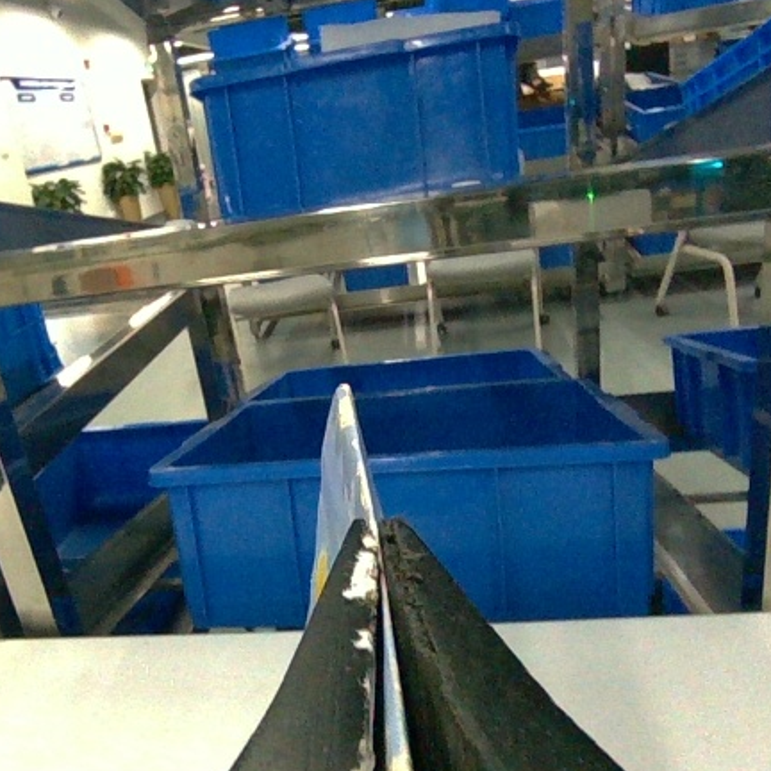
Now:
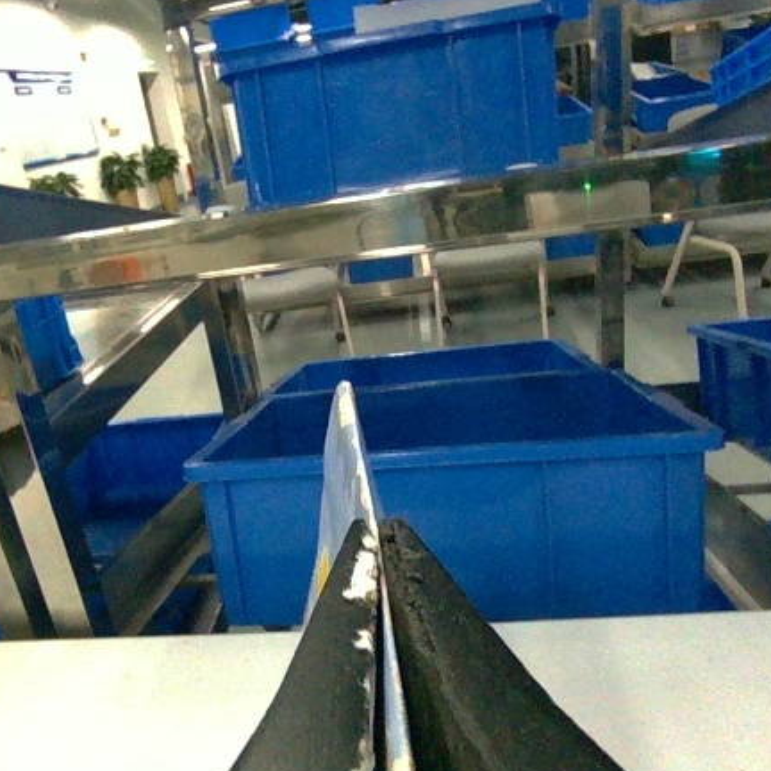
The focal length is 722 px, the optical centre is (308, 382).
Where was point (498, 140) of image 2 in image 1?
[460, 155]
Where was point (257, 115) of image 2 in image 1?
[227, 129]
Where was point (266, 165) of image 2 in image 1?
[235, 178]
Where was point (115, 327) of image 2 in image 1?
[96, 334]
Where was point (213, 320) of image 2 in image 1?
[196, 328]
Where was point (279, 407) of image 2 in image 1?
[252, 414]
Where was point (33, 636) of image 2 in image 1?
[1, 635]
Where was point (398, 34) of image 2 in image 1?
[363, 52]
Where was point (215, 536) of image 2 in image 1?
[179, 540]
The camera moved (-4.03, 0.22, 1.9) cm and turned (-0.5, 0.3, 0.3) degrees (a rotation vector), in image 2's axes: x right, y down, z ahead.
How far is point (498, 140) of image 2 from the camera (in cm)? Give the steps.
In image 1: (460, 155)
Lens distortion: small
Corrected for the turn = (460, 155) rotated by (0.5, -0.3, -0.3) degrees = (455, 148)
Parallax in x = 455 − 498 = -43 px
Pixels from centre = 455 − 308 = 147 px
Depth = (focal length × move right − pixels from centre × move ahead) ÷ parallax = (722 × (-4.03) − 147 × 1.9) ÷ (-43) = (-2909.66 − 279.3) ÷ (-43) = -3188.96 ÷ (-43) = 74.2 cm
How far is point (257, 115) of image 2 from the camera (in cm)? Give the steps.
In image 1: (227, 129)
Lens distortion: small
Corrected for the turn = (227, 129) rotated by (0.5, -0.3, -0.3) degrees = (222, 122)
Parallax in x = 222 − 257 = -35 px
Pixels from centre = 222 − 308 = -86 px
Depth = (focal length × move right − pixels from centre × move ahead) ÷ parallax = (722 × (-4.03) − (-86) × 1.9) ÷ (-35) = (-2909.66 − (-163.4)) ÷ (-35) = -2746.26 ÷ (-35) = 78.5 cm
